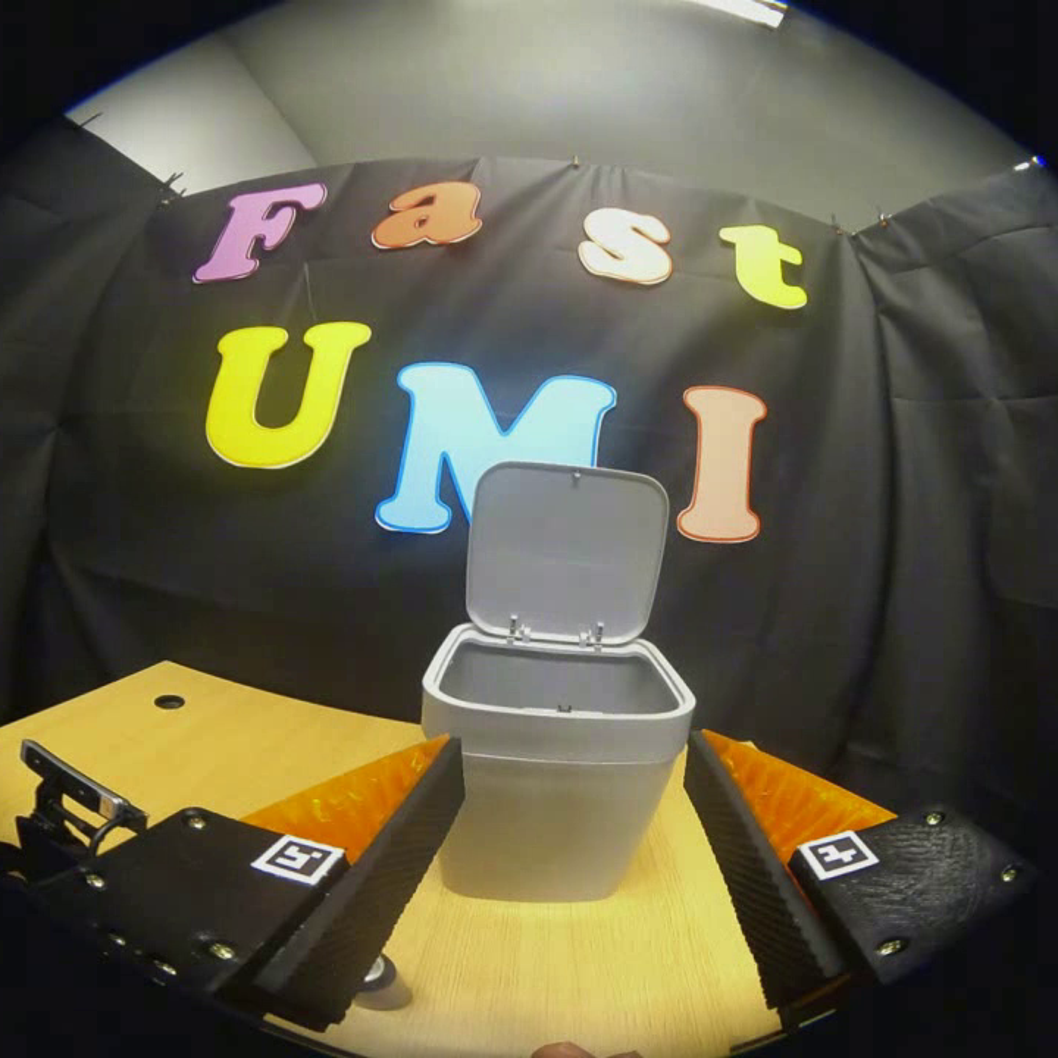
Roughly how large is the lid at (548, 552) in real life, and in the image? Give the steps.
Actual size ≈ 20.0 cm
Endpoints: (468, 546), (660, 561)
Apparent size = √((660 − 468)² + (561 − 546)²) = 193 px
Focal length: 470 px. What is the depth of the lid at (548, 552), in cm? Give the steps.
Depth = focal length × actual size / apparent size = 470 × 20.0 / 193 = 48.7 cm
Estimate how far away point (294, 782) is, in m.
0.438
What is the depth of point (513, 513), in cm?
45.1
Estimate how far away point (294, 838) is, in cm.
6.6
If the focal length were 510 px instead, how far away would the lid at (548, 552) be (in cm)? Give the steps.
Depth = focal length × actual size / apparent size = 510 × 20.0 / 193 = 52.8 cm
